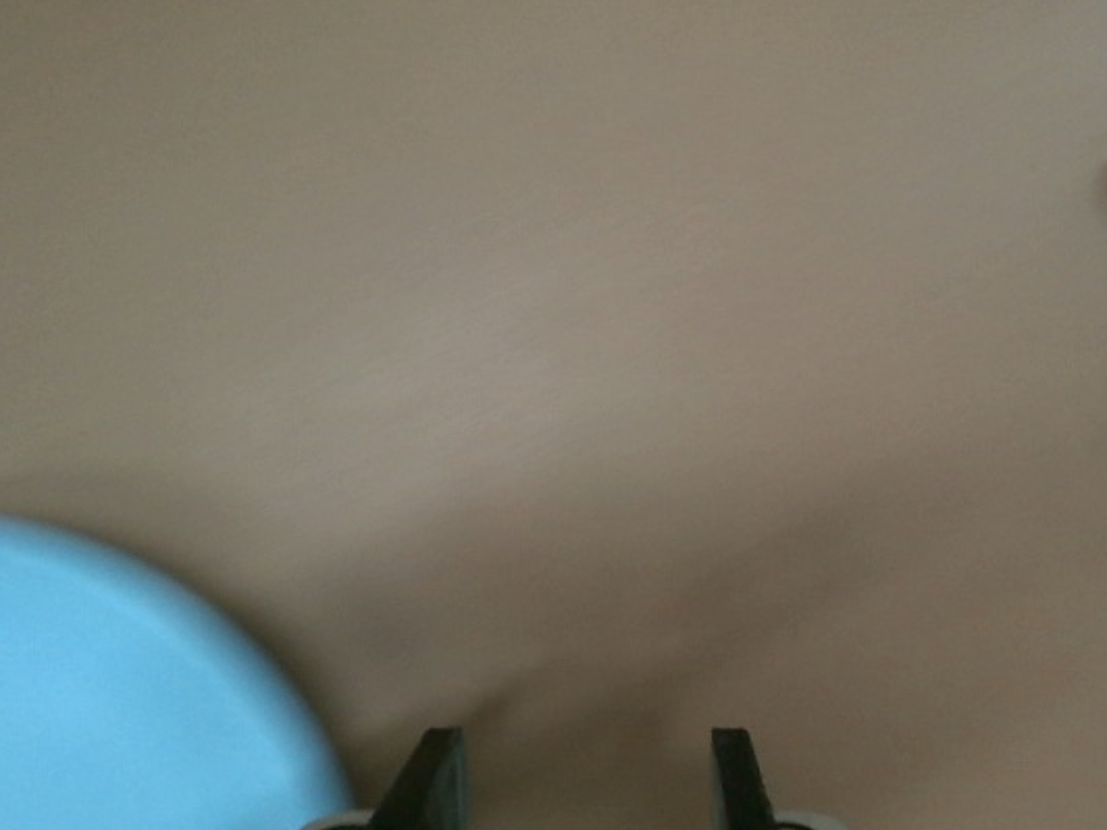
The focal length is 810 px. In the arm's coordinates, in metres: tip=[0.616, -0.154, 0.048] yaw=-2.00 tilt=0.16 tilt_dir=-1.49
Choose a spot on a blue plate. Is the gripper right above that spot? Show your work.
Blue plate: pixel (134, 731)
Where the gripper would land: (571, 693)
Offset right in the picture ≈ -0.107 m
Offset up in the picture ≈ 0.000 m
Picture right, in the arm's axes = (cos(yaw), sin(yaw)) = (cos(-2.00), sin(-2.00)) = (-0.416, -0.909)
Picture up, in the arm's axes = (-sin(yaw), cos(yaw)) = (0.909, -0.416)
Move = offset right × picture right + offset up × picture up = -0.107 × (-0.416, -0.909) + 0.000 × (0.909, -0.416) = (0.045, 0.097) m
New position = tip + move = (0.616, -0.154) + (0.045, 0.097) = (0.661, -0.057) m
Length of the move = √(0.045² + 0.097²) = 0.107 m
Lined up (within 0.02 m)? 0.107 ≥ 0.02, so no
